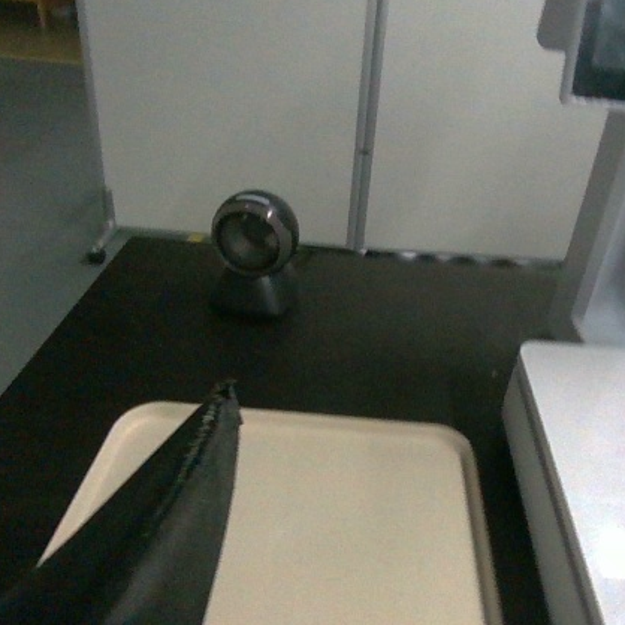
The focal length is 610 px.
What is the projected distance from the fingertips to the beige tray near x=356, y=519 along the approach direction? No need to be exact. 22 cm ahead.
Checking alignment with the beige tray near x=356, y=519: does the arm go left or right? Should be left.
